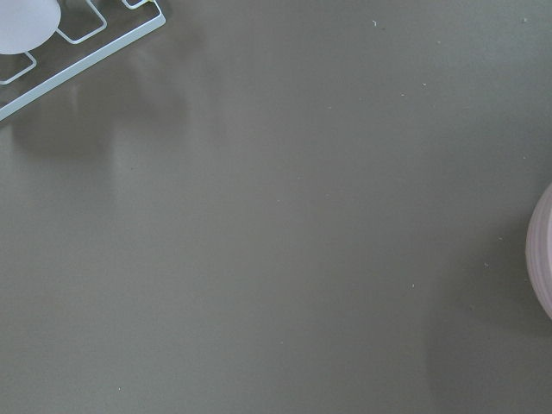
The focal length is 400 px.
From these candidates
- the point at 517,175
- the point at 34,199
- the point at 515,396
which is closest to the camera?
the point at 515,396

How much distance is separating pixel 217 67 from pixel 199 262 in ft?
0.67

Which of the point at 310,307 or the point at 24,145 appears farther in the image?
the point at 24,145

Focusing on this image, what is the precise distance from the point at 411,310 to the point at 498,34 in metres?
0.29

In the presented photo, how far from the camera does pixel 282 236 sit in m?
0.39

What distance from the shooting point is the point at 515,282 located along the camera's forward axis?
1.218 feet

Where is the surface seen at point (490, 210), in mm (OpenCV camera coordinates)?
(204, 1, 383)

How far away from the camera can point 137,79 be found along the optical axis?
1.399ft

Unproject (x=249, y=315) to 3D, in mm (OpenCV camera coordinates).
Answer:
(-25, 100, 381)

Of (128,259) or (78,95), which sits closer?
(128,259)

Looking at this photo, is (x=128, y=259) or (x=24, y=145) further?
(x=24, y=145)

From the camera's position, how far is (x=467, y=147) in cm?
39.4

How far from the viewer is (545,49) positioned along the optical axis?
0.41m

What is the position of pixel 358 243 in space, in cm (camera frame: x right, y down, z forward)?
(7.9, 3.3, 38.5)

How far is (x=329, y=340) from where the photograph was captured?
373 mm

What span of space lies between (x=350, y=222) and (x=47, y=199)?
1.013 ft

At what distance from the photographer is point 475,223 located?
1.253 ft

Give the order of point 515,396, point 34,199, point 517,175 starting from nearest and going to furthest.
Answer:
1. point 515,396
2. point 517,175
3. point 34,199

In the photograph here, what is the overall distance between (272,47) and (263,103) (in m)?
0.06

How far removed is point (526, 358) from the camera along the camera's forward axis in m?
0.36

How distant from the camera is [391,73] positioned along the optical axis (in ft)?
1.35

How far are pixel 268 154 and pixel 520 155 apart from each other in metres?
0.25

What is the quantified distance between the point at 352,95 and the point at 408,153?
8.2 centimetres
